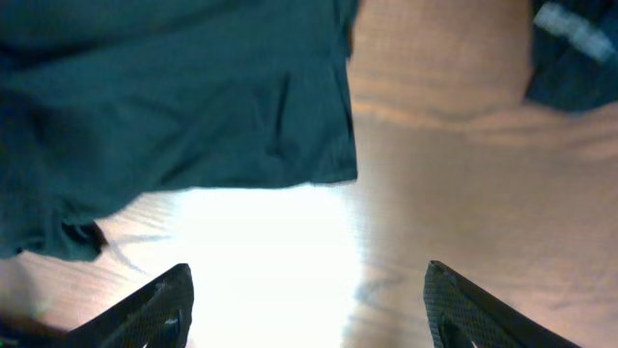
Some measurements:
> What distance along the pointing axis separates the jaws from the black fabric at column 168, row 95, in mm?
293
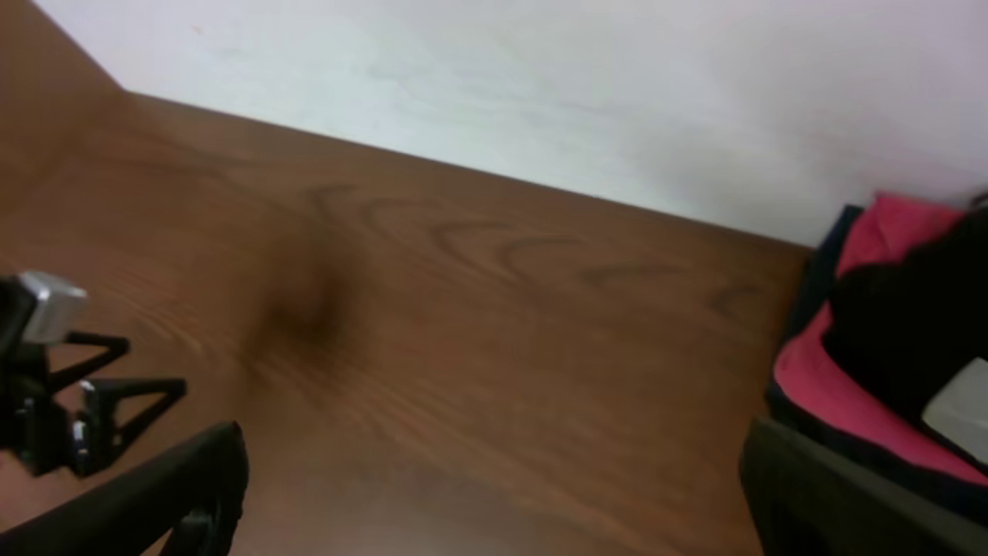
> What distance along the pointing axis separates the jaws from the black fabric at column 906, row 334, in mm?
219
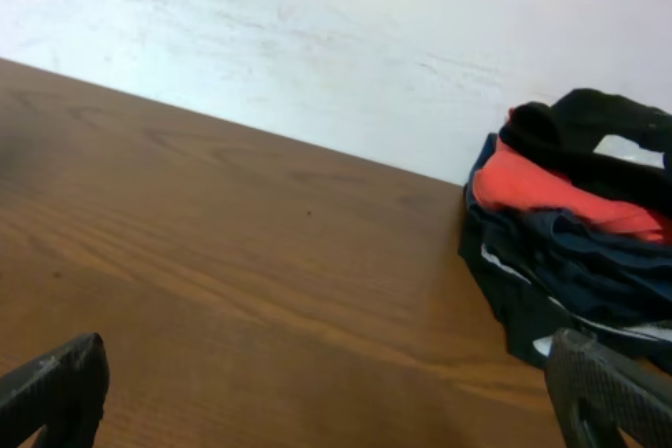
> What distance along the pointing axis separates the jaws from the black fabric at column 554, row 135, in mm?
303
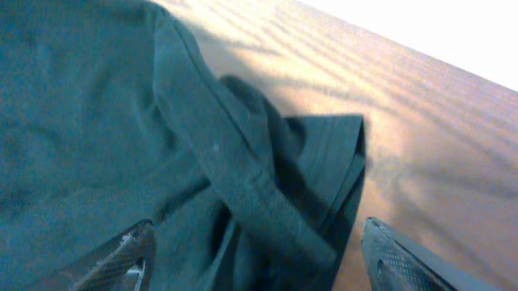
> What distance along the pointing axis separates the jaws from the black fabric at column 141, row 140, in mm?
88
